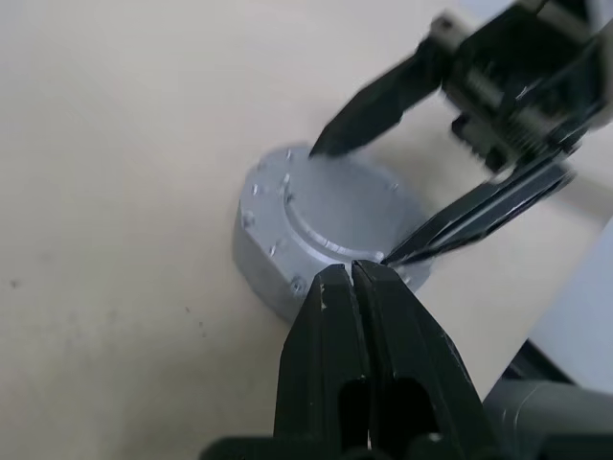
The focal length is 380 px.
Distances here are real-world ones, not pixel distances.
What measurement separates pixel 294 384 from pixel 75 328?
0.361 feet

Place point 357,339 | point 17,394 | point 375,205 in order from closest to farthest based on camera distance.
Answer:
1. point 357,339
2. point 17,394
3. point 375,205

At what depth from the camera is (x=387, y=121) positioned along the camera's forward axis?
175 mm

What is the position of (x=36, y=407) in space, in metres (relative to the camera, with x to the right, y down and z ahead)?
(-0.088, 0.057, 0.122)

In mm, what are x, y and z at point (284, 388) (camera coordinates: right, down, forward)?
(-4, 26, 62)

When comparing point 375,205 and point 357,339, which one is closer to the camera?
point 357,339

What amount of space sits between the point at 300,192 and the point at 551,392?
0.33 metres

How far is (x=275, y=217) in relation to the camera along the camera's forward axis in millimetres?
146

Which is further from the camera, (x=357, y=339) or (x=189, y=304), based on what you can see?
(x=189, y=304)

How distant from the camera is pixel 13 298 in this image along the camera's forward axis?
134 mm

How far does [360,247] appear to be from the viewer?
0.15 meters

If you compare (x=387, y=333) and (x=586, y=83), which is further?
(x=586, y=83)

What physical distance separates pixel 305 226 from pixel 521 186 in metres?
0.08

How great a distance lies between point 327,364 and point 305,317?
1.5cm

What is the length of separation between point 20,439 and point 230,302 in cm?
7.6

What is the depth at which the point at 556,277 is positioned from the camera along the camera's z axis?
0.22m

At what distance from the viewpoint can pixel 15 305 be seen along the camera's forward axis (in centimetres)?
13.3

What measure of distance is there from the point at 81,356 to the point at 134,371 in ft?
0.06

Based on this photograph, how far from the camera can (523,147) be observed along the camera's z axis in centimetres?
14.5

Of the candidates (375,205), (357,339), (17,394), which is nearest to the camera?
(357,339)

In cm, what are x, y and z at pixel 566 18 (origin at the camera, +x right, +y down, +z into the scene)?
(9.0, -7.4, 13.0)

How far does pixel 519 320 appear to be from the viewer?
0.19 metres

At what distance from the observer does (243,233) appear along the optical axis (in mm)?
141
